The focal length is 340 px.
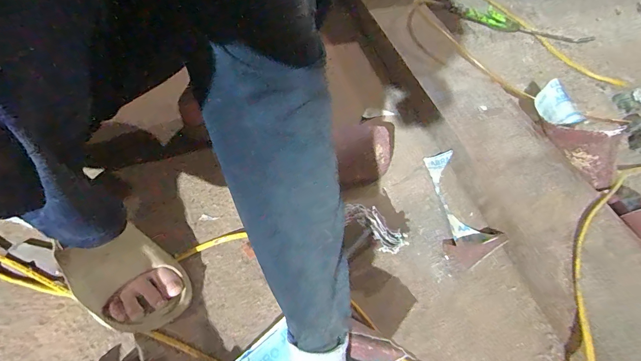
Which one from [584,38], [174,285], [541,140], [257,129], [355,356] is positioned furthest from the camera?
[584,38]

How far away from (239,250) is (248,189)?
212 mm

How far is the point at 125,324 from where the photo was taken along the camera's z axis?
0.367 m

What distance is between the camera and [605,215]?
443 mm

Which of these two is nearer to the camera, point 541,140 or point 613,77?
point 541,140

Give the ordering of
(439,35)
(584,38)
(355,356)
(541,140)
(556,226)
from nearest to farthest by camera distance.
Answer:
(355,356) → (556,226) → (541,140) → (439,35) → (584,38)

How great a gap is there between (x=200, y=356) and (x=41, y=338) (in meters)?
0.180

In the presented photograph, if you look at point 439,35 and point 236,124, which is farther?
point 439,35

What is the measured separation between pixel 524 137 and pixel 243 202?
46.9 cm

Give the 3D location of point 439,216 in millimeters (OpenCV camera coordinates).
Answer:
(174, 53, 500)

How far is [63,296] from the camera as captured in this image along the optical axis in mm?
398

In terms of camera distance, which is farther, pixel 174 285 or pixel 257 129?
pixel 174 285

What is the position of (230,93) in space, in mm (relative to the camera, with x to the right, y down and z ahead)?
(-65, -63, 249)

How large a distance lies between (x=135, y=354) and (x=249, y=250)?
164 mm

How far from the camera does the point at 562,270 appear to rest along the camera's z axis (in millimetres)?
396

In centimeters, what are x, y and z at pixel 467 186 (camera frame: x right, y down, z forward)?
(22.5, 0.9, 52.5)

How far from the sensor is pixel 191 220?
47.6 cm

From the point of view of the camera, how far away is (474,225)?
491mm

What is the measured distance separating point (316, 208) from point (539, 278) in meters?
0.327

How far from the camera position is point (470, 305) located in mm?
424

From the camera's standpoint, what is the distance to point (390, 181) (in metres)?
0.537

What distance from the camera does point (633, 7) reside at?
90.7cm

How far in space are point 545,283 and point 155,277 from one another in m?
0.456
